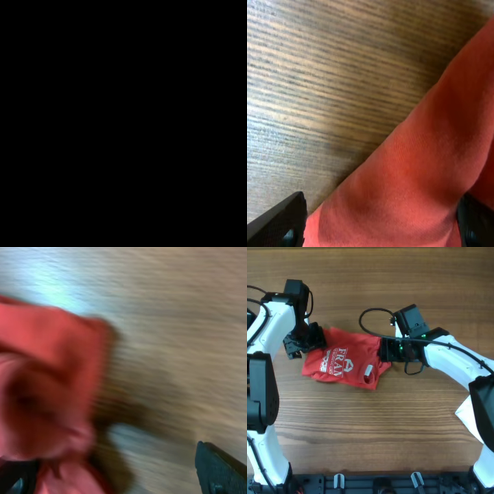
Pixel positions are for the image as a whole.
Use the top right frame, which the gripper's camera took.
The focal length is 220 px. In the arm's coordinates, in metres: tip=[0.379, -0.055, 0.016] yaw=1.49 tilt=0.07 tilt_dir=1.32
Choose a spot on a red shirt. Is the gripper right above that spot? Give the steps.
Red shirt: pixel (472, 138)
Spot straight below the gripper: (381, 202)
Error right in the picture: about 0.034 m
Error up in the picture: about 0.032 m
Picture right, in the arm's axes = (cos(yaw), sin(yaw)) = (cos(1.49), sin(1.49)) = (0.081, 0.997)
Picture up, in the arm's axes = (-sin(yaw), cos(yaw)) = (-0.997, 0.081)
Move = error right * picture right + error up * picture up = 0.034 * (0.081, 0.997) + 0.032 * (-0.997, 0.081) = (-0.029, 0.036) m
New position = tip + move = (0.379, -0.055) + (-0.029, 0.036) = (0.350, -0.019) m
Length of the move = sqrt((-0.029)^2 + 0.036^2) = 0.046 m
Lined up (within 0.02 m)? 0.046 >= 0.02, so no
